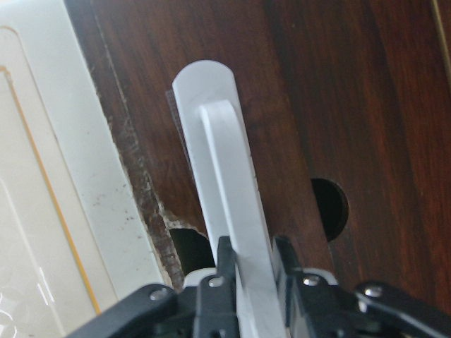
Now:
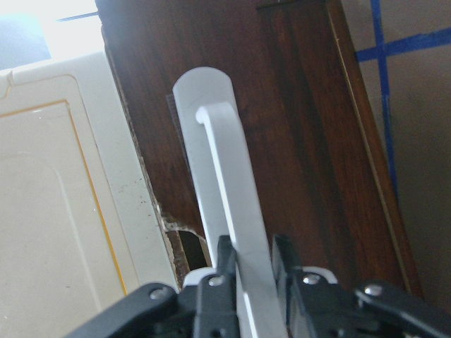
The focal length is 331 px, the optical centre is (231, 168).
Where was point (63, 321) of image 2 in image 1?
out of view
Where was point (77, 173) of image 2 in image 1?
[31, 178]
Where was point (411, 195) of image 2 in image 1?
out of view
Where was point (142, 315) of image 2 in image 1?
on the gripper
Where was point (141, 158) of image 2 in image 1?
[122, 156]
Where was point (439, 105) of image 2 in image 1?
out of view
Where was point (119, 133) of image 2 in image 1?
[88, 117]
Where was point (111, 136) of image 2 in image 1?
[77, 122]
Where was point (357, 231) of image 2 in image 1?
[436, 253]
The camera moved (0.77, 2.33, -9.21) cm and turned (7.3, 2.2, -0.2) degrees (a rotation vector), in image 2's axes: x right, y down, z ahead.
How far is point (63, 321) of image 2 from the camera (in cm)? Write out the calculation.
Same point in image 1: out of view, so can't triangulate
Depth ≈ 25.7 cm
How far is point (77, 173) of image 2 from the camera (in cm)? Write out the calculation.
Same point in image 1: (31, 178)
Lens distortion: small
With the camera's turn undone = (31, 178) rotated by (-7.3, -2.2, 0.2) degrees = (11, 221)
Disparity in x = 11 − 77 = -66 px
Pixels from centre = 11 − 231 = -220 px
Depth = (focal length × move right − pixels from centre × move ahead) / disparity = (331 × 0.77 − (-220) × (-9.21)) / (-66) = (254.87 − 2026.2) / (-66) = -1771.33 / (-66) = 26.8 cm
